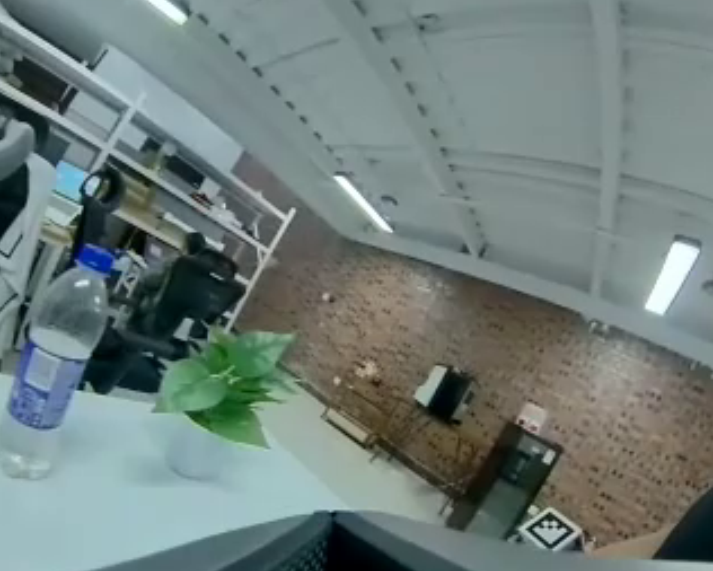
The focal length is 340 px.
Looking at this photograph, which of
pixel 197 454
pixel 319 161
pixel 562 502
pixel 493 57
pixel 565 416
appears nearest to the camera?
pixel 197 454

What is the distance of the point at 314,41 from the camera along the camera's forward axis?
256.6 cm

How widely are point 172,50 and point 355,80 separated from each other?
2.047m

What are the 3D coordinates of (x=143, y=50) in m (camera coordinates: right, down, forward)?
(-2.152, -2.571, 2.906)

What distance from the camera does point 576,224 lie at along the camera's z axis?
9.649 ft

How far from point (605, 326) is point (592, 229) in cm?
125.1

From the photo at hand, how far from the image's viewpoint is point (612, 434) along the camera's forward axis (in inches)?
110.84

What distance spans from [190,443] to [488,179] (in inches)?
134.40

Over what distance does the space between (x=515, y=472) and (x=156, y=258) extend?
354.0 centimetres

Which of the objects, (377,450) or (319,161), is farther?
(319,161)

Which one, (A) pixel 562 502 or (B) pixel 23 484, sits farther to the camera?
(A) pixel 562 502

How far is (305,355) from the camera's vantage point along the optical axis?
15.706ft

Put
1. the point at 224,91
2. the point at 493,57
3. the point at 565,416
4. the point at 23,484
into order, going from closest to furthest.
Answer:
the point at 23,484, the point at 493,57, the point at 565,416, the point at 224,91

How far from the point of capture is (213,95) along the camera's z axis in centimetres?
353.3

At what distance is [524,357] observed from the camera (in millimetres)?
3573

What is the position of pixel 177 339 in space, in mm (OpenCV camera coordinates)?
(-1217, 346, 2098)

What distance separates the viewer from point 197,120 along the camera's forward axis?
4275 mm

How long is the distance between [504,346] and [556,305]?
0.777 m

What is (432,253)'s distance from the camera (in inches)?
181.69

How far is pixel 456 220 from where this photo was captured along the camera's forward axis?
382.9 cm

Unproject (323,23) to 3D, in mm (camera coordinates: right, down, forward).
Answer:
(-210, -2023, 2336)

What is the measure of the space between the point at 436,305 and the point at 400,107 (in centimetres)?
247.1

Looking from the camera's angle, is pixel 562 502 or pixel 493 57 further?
pixel 562 502
